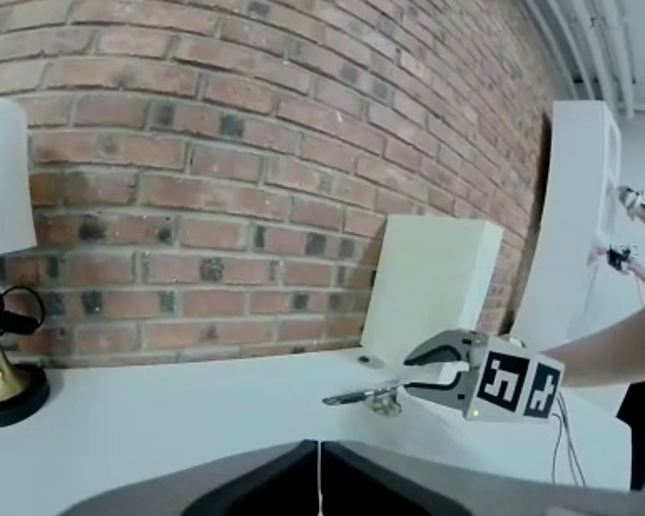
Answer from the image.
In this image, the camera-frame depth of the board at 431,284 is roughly four hundred forty-one millimetres.
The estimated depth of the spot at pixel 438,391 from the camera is two hundred eighty-two millimetres.
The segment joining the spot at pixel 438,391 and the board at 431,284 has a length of two hundred eight millimetres.
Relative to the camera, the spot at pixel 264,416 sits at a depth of two hundred ninety-five millimetres.
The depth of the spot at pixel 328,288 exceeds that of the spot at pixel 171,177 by one hundred seventy-six millimetres.
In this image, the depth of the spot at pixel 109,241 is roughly three hundred twenty millimetres.
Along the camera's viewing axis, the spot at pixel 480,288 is three hundred eighty-six millimetres out.
